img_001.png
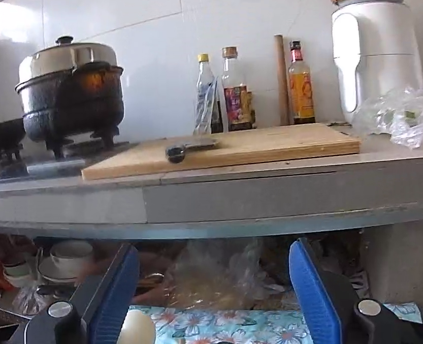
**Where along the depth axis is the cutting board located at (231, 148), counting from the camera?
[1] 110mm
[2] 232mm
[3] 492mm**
3

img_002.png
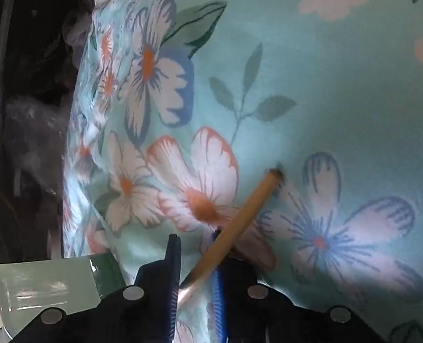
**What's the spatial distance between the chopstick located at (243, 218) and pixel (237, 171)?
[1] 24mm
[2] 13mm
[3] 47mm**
2

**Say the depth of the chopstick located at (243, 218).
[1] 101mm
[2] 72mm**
2

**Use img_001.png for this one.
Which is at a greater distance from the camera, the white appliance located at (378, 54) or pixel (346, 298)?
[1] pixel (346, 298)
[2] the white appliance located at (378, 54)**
2

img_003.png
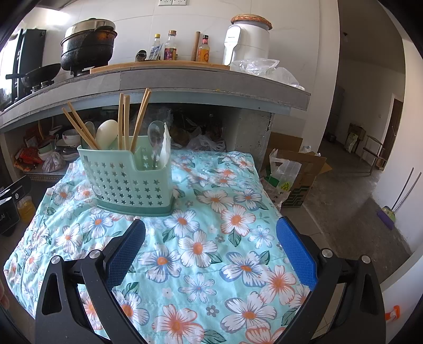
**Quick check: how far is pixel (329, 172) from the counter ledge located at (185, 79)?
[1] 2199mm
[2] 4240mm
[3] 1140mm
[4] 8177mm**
1

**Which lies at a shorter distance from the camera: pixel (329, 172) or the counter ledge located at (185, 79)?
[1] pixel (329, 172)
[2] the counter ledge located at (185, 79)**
2

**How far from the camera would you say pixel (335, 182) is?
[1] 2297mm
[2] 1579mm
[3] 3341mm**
2

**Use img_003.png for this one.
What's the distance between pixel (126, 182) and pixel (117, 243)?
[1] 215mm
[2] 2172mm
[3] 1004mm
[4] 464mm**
1

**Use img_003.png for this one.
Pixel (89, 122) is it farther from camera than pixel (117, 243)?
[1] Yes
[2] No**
1

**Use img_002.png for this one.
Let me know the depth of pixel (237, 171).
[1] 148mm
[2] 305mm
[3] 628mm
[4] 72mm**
4

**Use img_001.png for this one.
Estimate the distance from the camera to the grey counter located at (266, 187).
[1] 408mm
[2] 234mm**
1

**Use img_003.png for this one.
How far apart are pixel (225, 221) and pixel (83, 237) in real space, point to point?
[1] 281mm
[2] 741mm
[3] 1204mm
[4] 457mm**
1

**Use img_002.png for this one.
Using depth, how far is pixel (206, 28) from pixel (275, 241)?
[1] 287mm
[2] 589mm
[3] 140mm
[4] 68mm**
4

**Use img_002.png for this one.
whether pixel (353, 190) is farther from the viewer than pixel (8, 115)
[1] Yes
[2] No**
2

